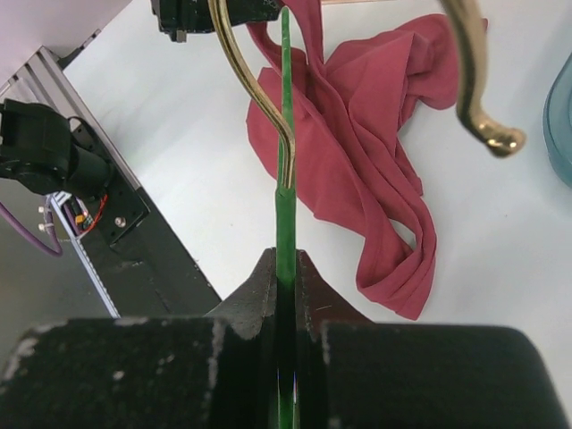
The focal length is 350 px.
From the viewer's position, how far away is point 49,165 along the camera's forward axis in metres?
0.379

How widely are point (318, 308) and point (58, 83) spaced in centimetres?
67.5

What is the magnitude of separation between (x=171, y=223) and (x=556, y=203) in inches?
16.90

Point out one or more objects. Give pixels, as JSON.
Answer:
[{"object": "hanger", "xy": [285, 179]}]

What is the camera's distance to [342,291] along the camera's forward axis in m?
0.371

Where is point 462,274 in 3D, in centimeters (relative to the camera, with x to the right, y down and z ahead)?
(17.0, 5.7, 34.2)

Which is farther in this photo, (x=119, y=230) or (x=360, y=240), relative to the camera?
(x=119, y=230)

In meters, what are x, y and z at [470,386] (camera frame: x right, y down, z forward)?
(0.016, 0.015, 0.031)

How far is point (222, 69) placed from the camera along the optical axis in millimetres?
487

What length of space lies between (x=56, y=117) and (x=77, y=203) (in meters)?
0.154

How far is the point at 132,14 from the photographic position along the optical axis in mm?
569

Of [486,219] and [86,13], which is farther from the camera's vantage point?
[86,13]

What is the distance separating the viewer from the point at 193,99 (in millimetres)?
490

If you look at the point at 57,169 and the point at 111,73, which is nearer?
the point at 57,169

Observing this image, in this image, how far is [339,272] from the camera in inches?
14.85

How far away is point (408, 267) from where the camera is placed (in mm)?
331

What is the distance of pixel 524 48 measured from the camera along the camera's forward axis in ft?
1.231

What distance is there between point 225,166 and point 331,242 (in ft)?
0.557
